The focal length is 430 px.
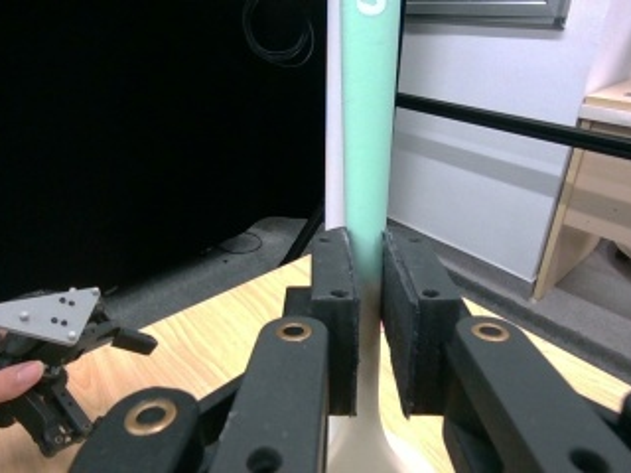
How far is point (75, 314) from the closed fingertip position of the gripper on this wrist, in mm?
309

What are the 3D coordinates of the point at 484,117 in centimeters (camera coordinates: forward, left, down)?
(112.1, -44.8, -31.7)

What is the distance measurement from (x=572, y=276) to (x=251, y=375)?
1899 mm

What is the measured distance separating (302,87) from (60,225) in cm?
102.1

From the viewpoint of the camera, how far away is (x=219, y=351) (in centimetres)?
54.0

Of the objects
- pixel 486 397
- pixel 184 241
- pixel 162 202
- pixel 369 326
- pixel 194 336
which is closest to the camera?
pixel 486 397

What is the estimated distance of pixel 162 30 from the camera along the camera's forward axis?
1313 millimetres

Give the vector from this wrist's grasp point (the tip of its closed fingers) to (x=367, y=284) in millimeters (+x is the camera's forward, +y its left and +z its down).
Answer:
(-7, -1, 5)

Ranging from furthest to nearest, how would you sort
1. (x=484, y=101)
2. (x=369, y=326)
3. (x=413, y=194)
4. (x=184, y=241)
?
(x=413, y=194)
(x=184, y=241)
(x=484, y=101)
(x=369, y=326)

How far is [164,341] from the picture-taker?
1.832ft

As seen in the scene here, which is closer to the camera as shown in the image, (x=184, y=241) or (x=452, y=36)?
(x=452, y=36)

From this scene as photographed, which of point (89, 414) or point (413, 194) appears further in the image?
point (413, 194)

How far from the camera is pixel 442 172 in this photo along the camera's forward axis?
167.2 cm

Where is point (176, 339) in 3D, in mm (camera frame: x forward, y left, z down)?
(561, 180, 134)

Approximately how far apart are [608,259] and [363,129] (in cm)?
207.6

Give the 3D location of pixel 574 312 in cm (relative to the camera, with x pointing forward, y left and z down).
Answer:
(146.7, -91.0, 26.6)

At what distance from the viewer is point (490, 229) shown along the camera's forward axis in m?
1.60

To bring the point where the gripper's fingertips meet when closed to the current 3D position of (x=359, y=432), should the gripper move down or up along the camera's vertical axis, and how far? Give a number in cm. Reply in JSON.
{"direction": "down", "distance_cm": 5.1}

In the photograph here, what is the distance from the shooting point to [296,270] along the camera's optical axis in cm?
69.4

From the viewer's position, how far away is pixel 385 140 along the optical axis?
0.09m

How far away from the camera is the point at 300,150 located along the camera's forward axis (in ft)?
6.18

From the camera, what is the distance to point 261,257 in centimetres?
183.6

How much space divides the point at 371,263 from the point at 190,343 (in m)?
0.50

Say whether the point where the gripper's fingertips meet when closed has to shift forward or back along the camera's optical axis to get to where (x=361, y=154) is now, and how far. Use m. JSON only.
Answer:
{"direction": "back", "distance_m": 0.024}

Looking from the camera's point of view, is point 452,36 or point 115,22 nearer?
point 115,22

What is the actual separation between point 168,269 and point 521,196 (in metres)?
1.37

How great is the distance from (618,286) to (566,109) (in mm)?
773
